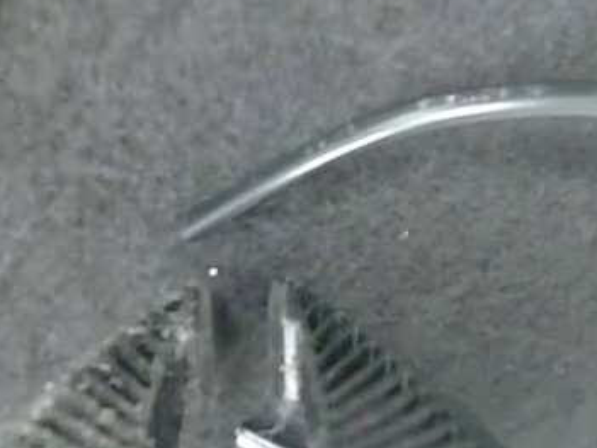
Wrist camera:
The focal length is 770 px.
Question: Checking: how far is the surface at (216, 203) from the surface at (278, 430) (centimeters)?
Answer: 4.2cm

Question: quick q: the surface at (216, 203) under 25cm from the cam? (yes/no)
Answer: Yes

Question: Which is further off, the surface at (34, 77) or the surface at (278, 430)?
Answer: The surface at (278, 430) is the more distant one.

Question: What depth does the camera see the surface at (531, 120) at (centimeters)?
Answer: The camera is 11.6cm from the surface at (531, 120).

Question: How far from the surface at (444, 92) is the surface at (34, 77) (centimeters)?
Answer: Roughly 6.0cm.

